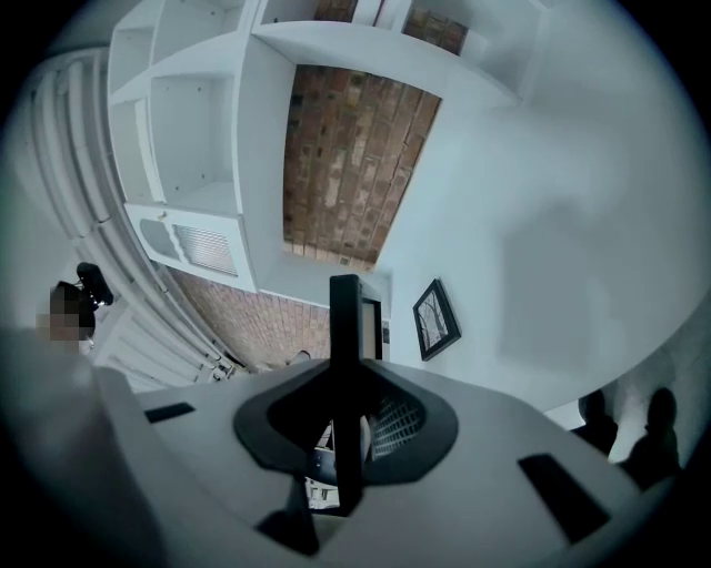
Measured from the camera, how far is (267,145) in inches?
13.96

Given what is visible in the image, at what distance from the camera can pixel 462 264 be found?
30.1cm

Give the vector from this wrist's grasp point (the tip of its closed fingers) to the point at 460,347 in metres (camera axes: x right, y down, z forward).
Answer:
(0.195, 0.067, 0.145)

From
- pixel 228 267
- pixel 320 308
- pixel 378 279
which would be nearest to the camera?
pixel 228 267

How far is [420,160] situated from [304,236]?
568 millimetres

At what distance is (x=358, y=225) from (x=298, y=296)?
383mm

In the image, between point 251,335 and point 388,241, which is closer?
point 388,241

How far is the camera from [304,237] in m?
0.768

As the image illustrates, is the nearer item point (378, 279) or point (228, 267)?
point (228, 267)

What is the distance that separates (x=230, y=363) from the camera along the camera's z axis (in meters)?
2.415

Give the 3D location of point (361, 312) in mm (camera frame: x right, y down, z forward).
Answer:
(6, 21, 103)

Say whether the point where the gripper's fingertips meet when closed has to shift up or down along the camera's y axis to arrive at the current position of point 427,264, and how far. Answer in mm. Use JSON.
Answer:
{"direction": "up", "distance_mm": 94}

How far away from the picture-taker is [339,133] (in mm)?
458

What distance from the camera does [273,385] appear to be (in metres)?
0.064

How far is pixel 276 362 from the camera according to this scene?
2352mm

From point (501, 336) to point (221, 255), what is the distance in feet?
2.338

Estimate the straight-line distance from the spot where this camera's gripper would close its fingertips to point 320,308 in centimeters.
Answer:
109.4

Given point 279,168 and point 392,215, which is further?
point 392,215

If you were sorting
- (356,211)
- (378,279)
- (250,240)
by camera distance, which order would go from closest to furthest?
(250,240), (356,211), (378,279)

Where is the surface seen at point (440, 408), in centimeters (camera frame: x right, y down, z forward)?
(3.2, 4.7, 4.8)

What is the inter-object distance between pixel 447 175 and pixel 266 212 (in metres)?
0.566

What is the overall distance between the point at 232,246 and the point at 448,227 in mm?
586

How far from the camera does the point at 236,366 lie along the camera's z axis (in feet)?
8.792

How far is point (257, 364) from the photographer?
2.727m

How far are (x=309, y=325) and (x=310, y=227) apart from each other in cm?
90.0

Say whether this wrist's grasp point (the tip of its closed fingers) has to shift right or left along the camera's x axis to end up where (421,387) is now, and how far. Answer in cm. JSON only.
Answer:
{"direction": "right", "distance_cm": 3.8}

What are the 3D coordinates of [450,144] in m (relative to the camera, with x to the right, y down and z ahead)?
(0.283, -0.390, 0.368)
